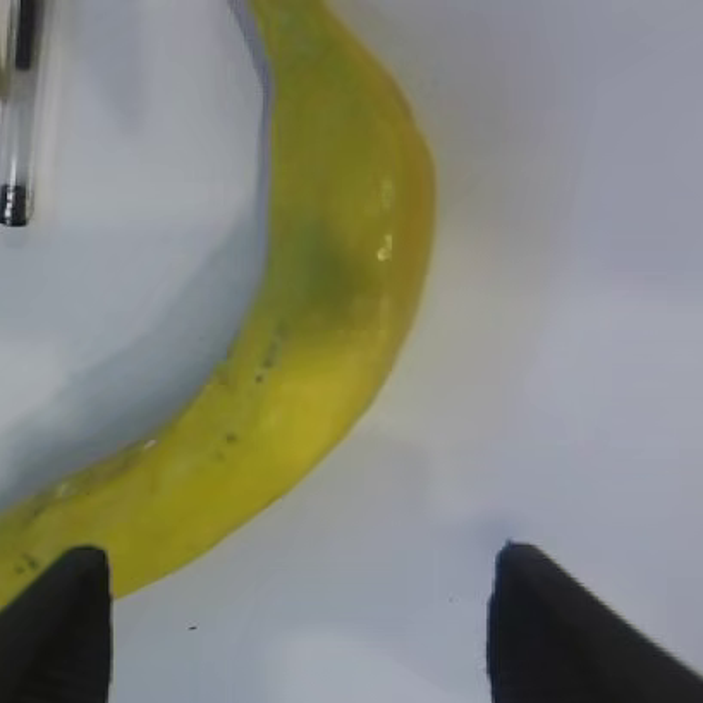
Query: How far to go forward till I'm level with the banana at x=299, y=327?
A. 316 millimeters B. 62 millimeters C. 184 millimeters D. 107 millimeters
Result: B.
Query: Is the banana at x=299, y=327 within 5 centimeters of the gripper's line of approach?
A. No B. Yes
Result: B.
